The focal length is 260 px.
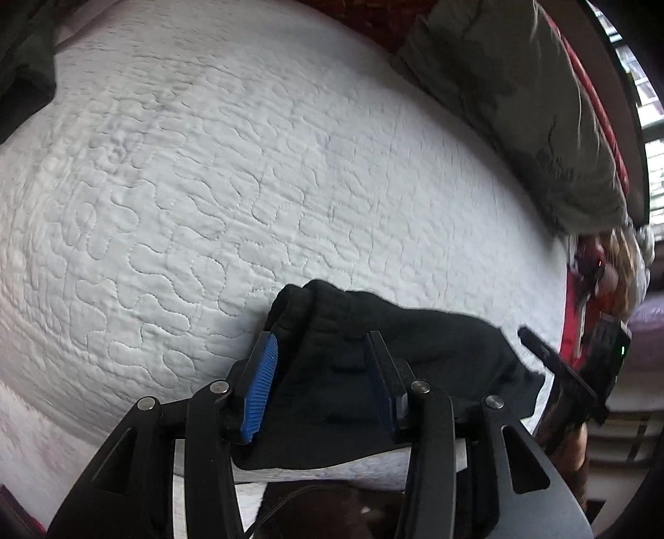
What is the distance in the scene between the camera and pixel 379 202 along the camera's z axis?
0.697 feet

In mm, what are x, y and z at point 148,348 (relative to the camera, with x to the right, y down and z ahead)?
(-111, 49, 127)

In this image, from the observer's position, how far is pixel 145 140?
0.444 ft

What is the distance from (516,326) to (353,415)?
0.339m

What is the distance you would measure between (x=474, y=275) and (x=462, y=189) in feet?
0.357

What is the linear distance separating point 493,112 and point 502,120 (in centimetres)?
2.1

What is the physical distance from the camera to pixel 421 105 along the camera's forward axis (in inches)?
10.64

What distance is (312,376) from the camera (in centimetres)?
14.7

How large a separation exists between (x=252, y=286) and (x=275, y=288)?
0.050 ft

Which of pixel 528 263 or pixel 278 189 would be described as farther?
pixel 528 263

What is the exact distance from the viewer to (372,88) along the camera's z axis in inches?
9.26

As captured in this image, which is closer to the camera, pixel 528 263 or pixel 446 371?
pixel 446 371

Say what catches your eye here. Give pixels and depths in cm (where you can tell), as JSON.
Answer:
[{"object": "dark garment", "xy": [25, 62]}, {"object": "white quilted bed", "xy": [249, 166], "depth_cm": 16.8}, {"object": "grey-green pillow", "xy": [519, 104]}]

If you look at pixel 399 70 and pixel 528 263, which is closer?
pixel 399 70

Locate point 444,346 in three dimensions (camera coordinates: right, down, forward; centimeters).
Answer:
(9.8, 6.2, 18.6)

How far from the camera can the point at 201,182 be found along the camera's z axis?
15.2 cm

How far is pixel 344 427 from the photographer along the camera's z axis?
148mm

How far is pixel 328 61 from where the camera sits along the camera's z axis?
215mm
